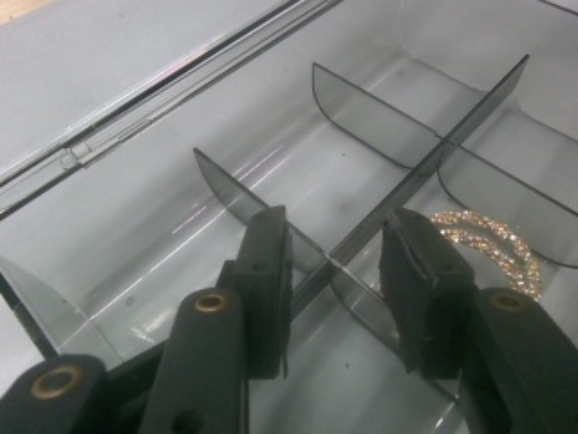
- the spot at pixel (x=311, y=152) depth (from camera) (m): 0.159
- farther from viewpoint the spot at pixel (x=403, y=221) vs the spot at pixel (x=109, y=239): spot at pixel (x=109, y=239)
- measured depth of the spot at pixel (x=65, y=103) (m): 0.183
- line length the spot at pixel (x=403, y=221) to the spot at pixel (x=309, y=295) (m): 0.042
- depth to the spot at pixel (x=109, y=241) (m): 0.141
- distance between the spot at pixel (x=109, y=239) and the spot at pixel (x=540, y=232) (m): 0.148
- viewer distance to the spot at pixel (x=540, y=232) (m): 0.127
